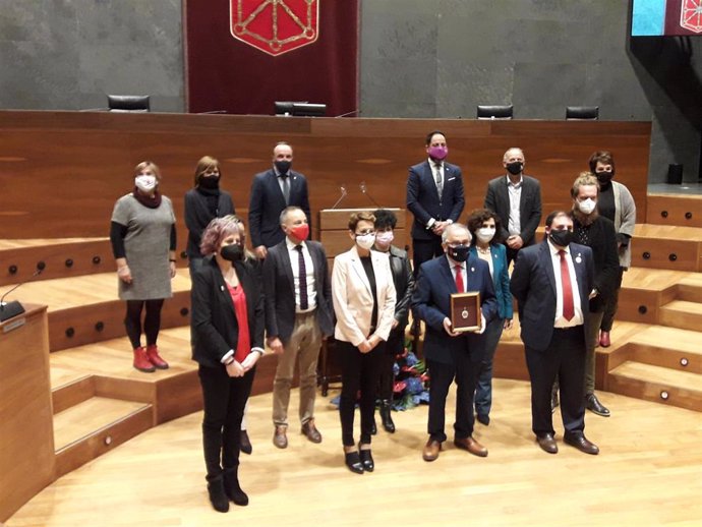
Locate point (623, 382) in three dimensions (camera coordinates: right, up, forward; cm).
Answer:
(189, -83, 547)

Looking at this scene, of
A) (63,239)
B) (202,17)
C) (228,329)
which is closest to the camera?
(228,329)

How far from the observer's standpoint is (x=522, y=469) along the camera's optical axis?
4285 millimetres

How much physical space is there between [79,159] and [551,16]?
6.21 m

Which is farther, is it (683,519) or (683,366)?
(683,366)

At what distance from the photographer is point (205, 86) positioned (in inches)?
343

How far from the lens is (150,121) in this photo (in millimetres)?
6492

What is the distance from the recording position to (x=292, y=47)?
888 cm

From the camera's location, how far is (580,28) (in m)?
9.89

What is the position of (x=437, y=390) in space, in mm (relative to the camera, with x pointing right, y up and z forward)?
(481, -700, 4344)

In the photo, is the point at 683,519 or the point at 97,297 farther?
the point at 97,297

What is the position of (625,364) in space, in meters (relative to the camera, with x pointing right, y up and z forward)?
(1.98, -0.73, 5.68)

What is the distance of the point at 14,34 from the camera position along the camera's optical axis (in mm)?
8180

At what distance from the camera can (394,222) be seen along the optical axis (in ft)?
14.3

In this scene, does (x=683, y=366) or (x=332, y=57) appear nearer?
(x=683, y=366)

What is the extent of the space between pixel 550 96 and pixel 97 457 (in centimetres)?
758

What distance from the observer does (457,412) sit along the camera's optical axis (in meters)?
4.50

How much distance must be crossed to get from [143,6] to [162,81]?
31.9 inches

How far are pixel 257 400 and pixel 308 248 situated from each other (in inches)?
57.3

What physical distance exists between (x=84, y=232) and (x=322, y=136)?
85.2 inches

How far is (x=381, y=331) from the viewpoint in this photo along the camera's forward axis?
13.4 feet

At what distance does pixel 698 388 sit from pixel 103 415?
3799 mm

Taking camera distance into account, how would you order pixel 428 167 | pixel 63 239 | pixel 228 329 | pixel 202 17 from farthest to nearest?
pixel 202 17, pixel 63 239, pixel 428 167, pixel 228 329
